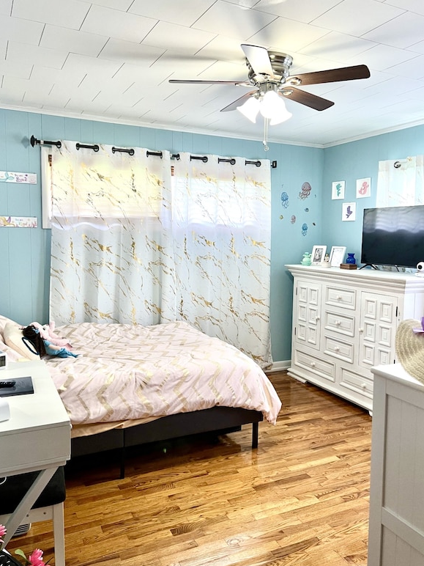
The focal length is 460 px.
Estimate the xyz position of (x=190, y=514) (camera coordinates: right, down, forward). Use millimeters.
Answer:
(-114, 1241, 2502)

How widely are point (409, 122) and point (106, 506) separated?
381 cm

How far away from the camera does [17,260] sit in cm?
397

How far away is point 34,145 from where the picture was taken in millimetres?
3919

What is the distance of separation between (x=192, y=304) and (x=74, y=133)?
1.94 meters

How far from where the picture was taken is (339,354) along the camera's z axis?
4229mm

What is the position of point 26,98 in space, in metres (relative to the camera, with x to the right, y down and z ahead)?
(-1.45, -1.45, 3.59)

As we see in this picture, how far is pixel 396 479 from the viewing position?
154cm

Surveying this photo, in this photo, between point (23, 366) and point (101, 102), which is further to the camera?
point (101, 102)

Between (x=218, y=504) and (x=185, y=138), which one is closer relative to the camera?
(x=218, y=504)

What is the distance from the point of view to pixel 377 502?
5.28 feet

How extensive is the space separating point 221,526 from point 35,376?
123cm

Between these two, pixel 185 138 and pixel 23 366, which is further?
pixel 185 138

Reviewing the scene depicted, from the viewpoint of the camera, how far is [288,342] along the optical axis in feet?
17.0

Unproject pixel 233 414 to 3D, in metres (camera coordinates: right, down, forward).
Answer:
(0.14, 0.89, 3.13)

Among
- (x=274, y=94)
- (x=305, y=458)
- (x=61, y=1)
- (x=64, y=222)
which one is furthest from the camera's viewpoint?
(x=64, y=222)

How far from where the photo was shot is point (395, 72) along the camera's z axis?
2839 mm

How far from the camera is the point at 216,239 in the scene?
4674 mm

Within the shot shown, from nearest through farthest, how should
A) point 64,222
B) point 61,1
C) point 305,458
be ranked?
point 61,1, point 305,458, point 64,222

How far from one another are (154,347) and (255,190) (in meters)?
2.16

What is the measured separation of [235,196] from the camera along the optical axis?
15.4 ft

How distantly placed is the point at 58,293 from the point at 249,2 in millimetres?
2878

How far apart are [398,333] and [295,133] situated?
137 inches
